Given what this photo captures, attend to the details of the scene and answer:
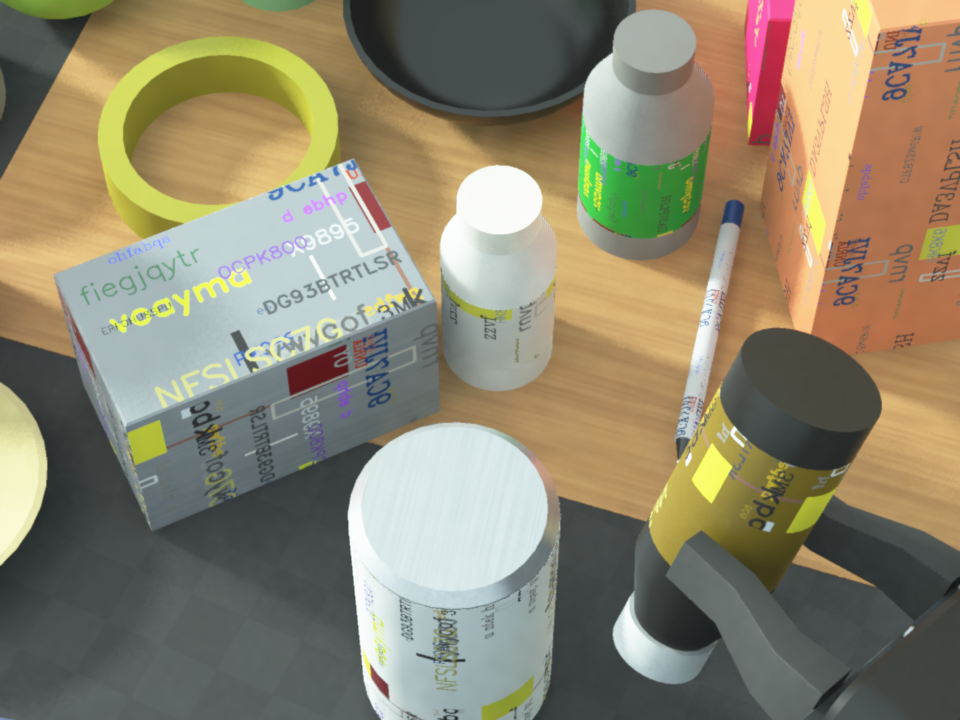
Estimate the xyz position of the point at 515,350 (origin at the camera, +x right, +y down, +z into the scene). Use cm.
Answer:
(1.3, -0.4, 85.2)

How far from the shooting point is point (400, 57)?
3.130 feet

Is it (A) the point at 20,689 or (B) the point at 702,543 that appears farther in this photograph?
(A) the point at 20,689

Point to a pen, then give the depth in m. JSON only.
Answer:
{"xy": [709, 325], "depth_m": 0.881}

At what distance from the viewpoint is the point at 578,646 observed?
818 millimetres

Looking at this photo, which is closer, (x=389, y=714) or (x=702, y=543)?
(x=702, y=543)

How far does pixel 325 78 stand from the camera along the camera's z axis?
0.957 meters

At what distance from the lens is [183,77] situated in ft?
3.079

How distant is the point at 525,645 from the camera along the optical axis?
738mm

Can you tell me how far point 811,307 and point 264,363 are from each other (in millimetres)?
211

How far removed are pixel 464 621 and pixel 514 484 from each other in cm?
4.6

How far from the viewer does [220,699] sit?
31.75 inches

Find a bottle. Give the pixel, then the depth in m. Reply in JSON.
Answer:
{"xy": [498, 281], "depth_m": 0.816}

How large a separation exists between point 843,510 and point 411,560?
0.433 feet

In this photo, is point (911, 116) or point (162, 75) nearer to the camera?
point (911, 116)

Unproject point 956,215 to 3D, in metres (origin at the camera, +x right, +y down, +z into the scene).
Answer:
(0.170, -0.051, 0.813)

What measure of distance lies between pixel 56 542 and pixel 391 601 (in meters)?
0.187

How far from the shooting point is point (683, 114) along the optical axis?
0.843m

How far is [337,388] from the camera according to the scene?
2.695 ft
